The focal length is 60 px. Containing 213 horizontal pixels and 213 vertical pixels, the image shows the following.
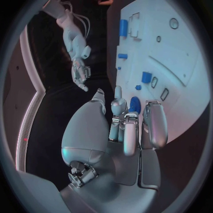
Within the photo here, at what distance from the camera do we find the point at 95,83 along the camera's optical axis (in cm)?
95.1

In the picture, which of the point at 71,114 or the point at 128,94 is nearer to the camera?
the point at 128,94

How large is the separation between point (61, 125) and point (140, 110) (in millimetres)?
847

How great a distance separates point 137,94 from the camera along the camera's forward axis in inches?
8.20

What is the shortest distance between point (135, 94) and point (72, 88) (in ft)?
3.490

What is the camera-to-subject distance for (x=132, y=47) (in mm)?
157

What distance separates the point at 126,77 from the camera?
0.830 feet

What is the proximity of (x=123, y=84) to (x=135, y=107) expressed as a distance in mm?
129

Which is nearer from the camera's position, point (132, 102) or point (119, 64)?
point (132, 102)

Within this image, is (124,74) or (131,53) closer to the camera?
(131,53)

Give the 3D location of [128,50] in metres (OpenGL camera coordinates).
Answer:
(0.082, 0.173, -0.182)

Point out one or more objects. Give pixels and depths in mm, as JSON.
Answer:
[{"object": "disc", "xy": [135, 105], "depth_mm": 216}]

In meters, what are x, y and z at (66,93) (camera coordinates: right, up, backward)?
(-0.723, 0.187, -0.926)

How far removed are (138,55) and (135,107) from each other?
0.147 metres

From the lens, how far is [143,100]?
0.594ft

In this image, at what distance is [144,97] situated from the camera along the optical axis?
177mm

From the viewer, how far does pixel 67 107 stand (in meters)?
0.779

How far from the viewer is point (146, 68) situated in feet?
0.438
